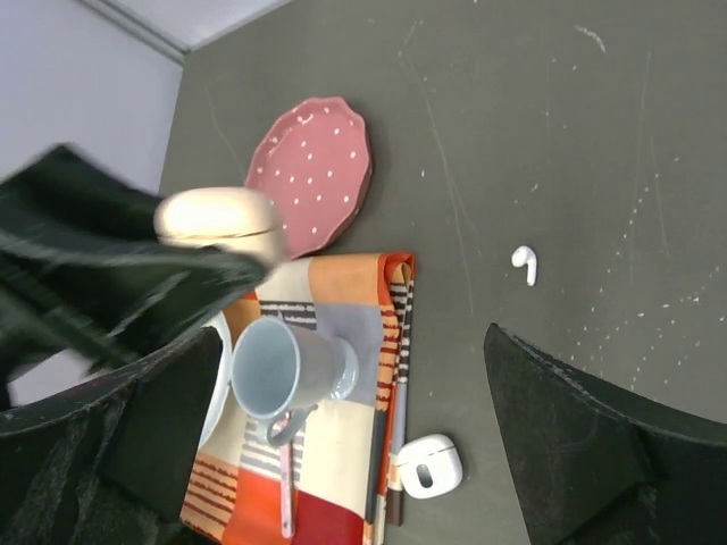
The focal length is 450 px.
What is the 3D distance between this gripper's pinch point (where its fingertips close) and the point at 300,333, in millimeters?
240

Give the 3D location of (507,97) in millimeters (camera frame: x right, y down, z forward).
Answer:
(132, -164, 404)

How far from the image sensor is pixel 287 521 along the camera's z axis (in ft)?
1.453

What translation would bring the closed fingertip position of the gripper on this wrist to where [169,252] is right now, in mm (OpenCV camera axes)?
(-80, -30, 43)

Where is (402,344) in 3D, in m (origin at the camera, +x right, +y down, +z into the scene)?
(0.036, 0.063, 0.413)

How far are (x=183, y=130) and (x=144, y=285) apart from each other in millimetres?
639

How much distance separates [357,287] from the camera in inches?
17.09

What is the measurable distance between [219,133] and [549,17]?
18.87 inches

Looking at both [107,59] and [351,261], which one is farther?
[107,59]

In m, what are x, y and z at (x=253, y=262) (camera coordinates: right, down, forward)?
(-0.048, -0.006, 0.195)

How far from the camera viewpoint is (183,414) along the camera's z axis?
118mm

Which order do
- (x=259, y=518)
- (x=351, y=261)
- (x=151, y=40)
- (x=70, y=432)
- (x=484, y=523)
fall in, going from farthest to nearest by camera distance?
1. (x=151, y=40)
2. (x=259, y=518)
3. (x=351, y=261)
4. (x=484, y=523)
5. (x=70, y=432)

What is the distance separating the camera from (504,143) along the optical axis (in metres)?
0.397

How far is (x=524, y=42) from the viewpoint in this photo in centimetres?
40.6

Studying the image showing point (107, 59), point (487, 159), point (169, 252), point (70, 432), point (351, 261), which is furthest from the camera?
point (107, 59)

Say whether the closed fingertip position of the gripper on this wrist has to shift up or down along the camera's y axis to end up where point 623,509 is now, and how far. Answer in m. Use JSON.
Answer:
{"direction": "down", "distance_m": 0.019}

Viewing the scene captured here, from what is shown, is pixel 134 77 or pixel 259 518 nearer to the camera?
pixel 259 518

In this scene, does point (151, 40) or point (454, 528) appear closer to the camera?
point (454, 528)

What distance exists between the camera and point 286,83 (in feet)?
1.984

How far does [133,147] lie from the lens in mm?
776

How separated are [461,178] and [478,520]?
291mm

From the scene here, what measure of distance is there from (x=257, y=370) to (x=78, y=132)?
0.560 metres

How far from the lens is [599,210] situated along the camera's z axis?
0.339 meters

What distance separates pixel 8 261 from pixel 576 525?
22.1 cm

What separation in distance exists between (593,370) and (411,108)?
0.308m

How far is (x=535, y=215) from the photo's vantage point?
368 mm

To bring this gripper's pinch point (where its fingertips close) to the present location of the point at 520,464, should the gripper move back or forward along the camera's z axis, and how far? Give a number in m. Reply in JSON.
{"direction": "back", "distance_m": 0.031}
